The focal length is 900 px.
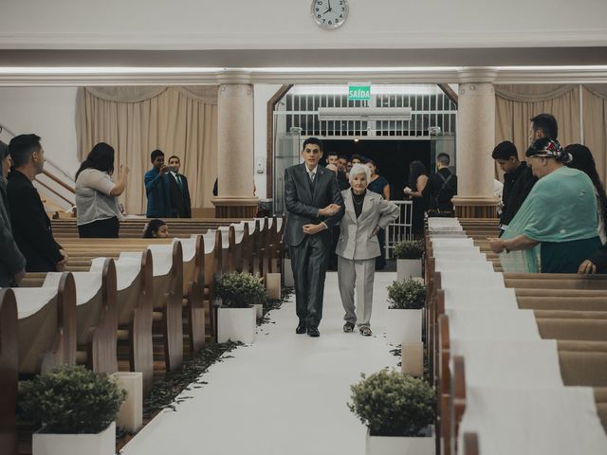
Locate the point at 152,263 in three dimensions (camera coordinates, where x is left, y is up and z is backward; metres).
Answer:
(0.85, -0.20, -5.01)

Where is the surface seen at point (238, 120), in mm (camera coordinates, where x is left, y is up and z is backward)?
(833, 1369, -11492)

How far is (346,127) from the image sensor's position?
15.8m

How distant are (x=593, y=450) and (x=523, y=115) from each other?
46.0 ft

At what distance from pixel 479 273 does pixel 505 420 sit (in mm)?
1952

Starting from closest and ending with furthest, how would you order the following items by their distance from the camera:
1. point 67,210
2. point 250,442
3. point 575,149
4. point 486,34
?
point 250,442 < point 575,149 < point 486,34 < point 67,210

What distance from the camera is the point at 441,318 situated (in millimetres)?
2820

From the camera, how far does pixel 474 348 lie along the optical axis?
2.56 m

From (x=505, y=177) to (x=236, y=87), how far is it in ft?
19.0

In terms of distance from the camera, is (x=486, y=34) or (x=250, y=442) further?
(x=486, y=34)

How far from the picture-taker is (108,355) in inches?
169

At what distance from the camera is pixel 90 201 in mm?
6777

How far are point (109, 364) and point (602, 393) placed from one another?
8.62ft

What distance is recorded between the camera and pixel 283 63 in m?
10.3

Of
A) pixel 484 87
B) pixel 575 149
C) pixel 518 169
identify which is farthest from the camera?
pixel 484 87

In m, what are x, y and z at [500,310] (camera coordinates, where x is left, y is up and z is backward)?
(-0.67, -0.28, -3.07)

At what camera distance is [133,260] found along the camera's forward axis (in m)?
4.95

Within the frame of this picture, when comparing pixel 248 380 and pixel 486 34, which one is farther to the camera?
pixel 486 34

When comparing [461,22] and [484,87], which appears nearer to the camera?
[461,22]

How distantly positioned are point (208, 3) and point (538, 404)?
7744mm

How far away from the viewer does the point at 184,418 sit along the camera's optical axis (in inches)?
176

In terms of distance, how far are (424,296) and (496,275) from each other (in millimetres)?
2595

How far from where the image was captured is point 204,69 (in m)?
11.6
